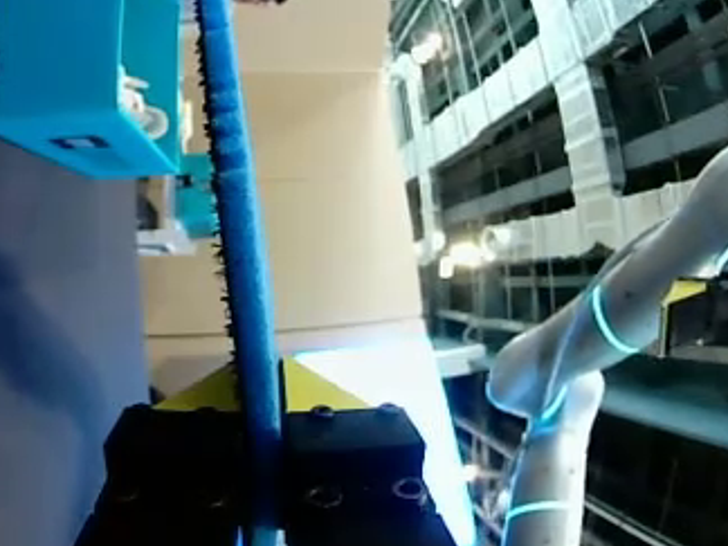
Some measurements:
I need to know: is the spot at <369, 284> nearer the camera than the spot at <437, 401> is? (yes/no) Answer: no
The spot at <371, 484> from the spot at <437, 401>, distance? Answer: 2.1 metres
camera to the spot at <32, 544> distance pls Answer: 0.3 metres
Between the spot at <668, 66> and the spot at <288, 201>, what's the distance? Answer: 4.5 metres
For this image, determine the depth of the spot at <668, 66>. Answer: 4.1 metres
